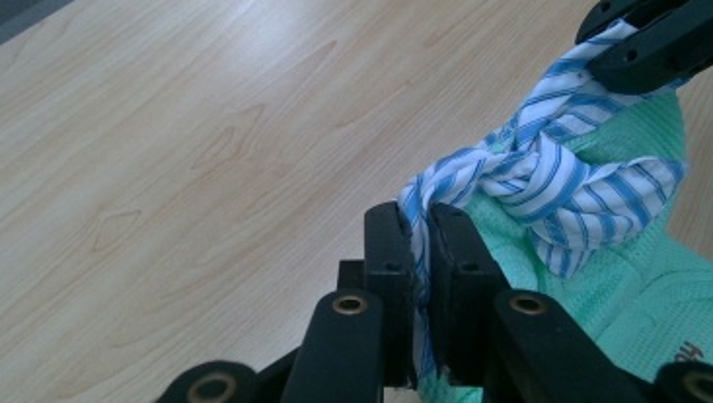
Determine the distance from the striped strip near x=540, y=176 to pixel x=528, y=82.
0.207 m
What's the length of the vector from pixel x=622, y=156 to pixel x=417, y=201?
0.067 m
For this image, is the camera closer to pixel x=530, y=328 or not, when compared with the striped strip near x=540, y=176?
Yep
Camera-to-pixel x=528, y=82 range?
0.278 m
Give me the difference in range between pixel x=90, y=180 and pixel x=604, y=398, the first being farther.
0.205 m
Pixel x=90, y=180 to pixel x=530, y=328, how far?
0.266 m
